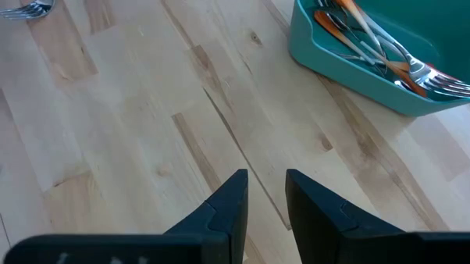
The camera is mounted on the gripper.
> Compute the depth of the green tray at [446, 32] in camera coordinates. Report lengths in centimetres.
Close to 29.8 centimeters.
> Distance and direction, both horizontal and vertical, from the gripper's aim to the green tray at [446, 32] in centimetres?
You'd go 22.3 centimeters right and 7.0 centimeters up.
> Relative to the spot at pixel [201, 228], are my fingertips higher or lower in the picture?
In the picture, the fingertips appear higher than the spot at pixel [201, 228].
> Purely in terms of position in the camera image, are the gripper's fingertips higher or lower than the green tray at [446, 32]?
In the camera image, the gripper's fingertips appear lower than the green tray at [446, 32].
